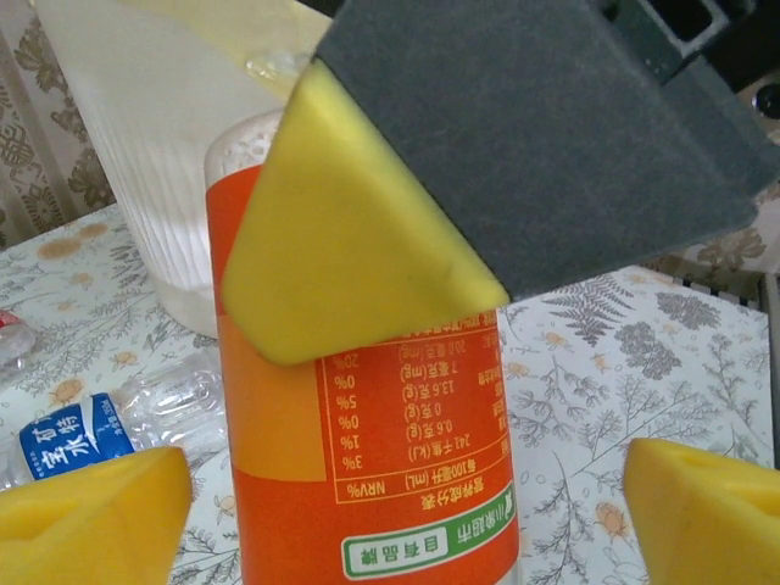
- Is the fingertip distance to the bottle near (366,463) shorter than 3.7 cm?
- Yes
